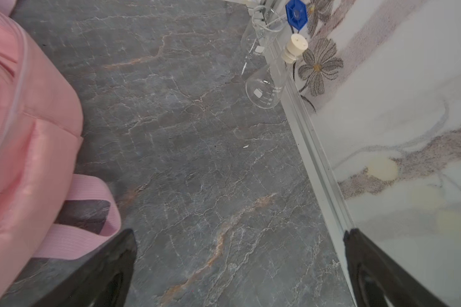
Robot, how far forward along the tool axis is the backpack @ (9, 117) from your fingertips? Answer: 8.7 cm
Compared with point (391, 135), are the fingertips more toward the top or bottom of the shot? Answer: bottom
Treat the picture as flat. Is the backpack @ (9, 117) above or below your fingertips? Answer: above
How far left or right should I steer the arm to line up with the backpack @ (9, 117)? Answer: 18.2 cm to the left
